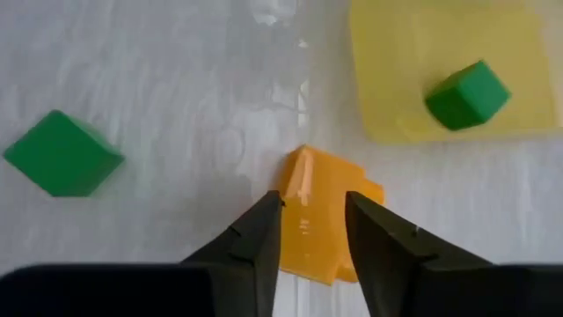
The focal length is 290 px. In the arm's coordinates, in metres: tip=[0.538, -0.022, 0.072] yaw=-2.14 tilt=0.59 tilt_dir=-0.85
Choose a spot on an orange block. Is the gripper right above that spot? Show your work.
Orange block: at (318, 211)
Where the gripper would land: (293, 209)
Offset right in the image ≈ 0.013 m
Offset up in the image ≈ -0.001 m
Image right, in the arm's axes = (cos(yaw), sin(yaw)) = (cos(-2.14), sin(-2.14)) = (-0.539, -0.842)
Image up, in the arm's axes = (-sin(yaw), cos(yaw)) = (0.842, -0.539)
Move = offset right * image right + offset up * image up = 0.013 * (-0.539, -0.842) + (-0.001) * (0.842, -0.539) = (-0.008, -0.010) m
Goal = tip + move = (0.538, -0.022) + (-0.008, -0.010) = (0.530, -0.032) m
Length of the move = sqrt((-0.008)^2 + (-0.010)^2) = 0.013 m
Lined up (within 0.02 m)? 0.013 < 0.02, so yes
